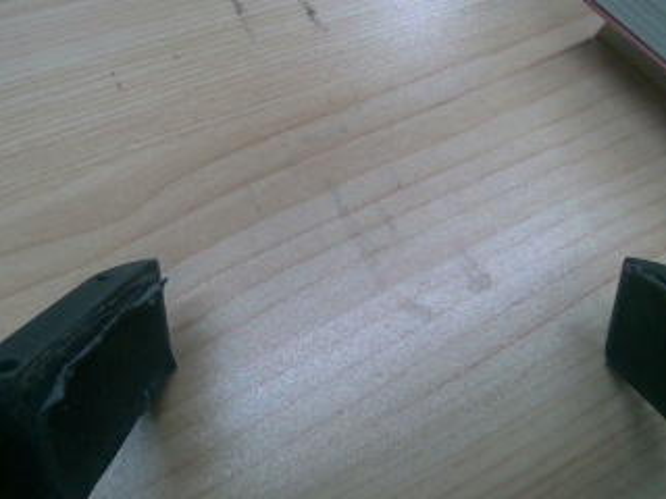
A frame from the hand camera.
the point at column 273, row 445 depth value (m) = 0.09
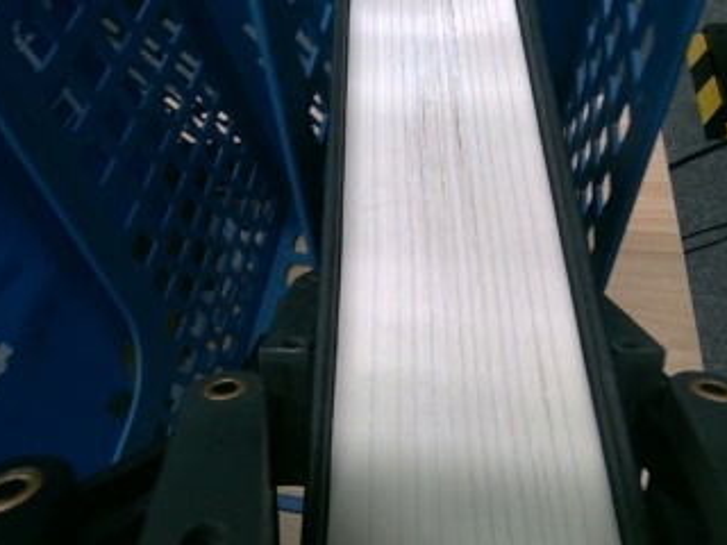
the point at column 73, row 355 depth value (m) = 0.21
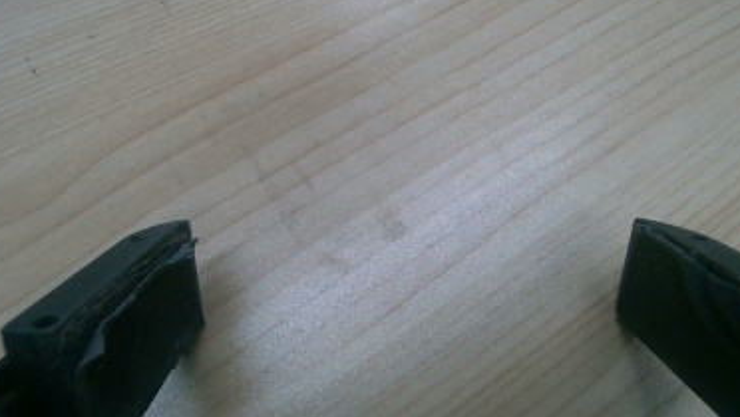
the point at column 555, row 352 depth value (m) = 0.09
